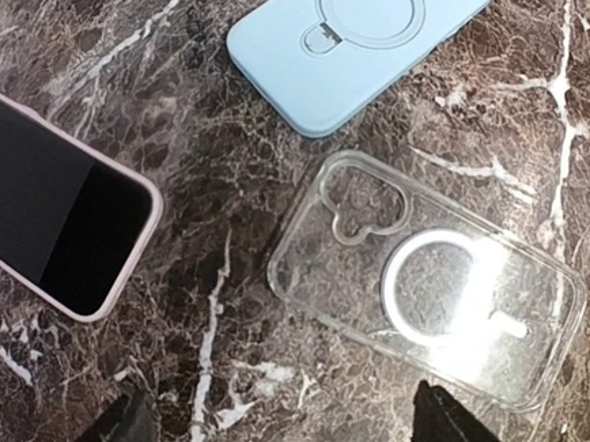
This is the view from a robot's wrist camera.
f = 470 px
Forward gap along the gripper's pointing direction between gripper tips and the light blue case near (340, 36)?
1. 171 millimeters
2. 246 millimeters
1. 171 millimeters
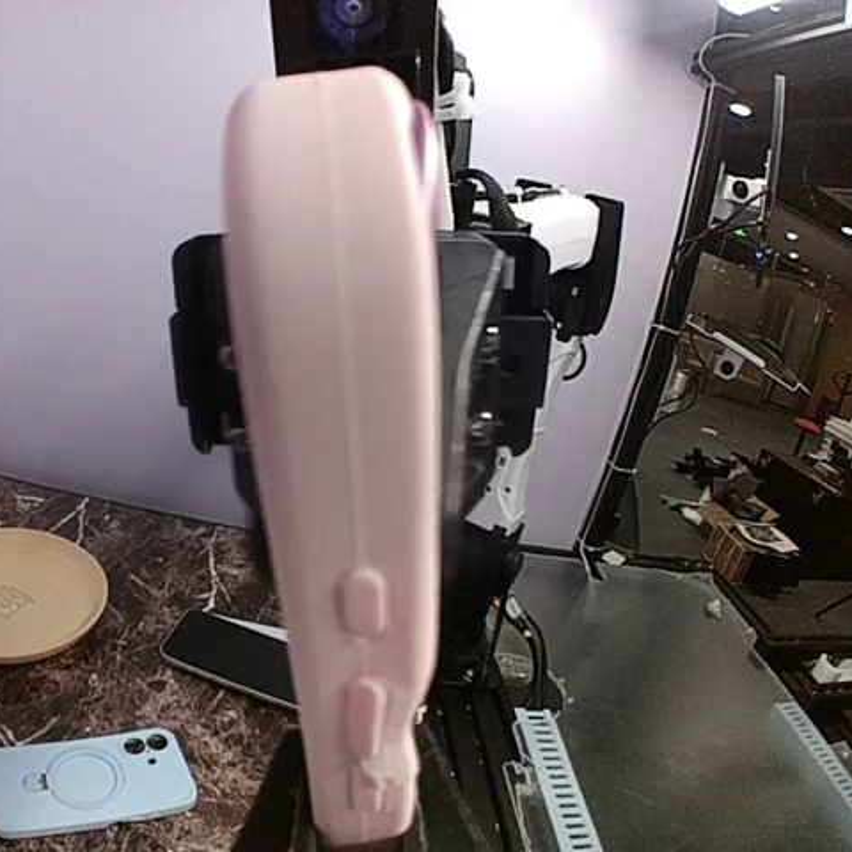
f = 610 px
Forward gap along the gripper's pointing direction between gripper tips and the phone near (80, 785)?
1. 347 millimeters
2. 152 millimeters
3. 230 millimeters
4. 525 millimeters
2. 152 millimeters
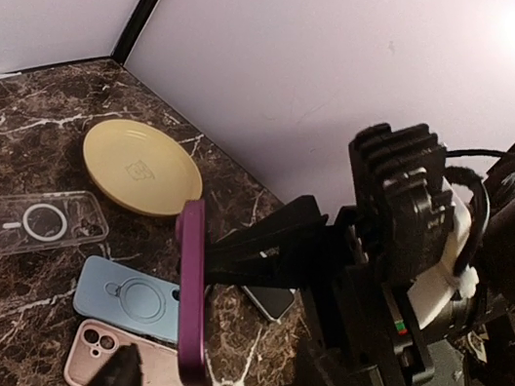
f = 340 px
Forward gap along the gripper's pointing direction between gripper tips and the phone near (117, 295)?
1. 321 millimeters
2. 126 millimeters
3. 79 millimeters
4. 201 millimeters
4. 201 millimeters
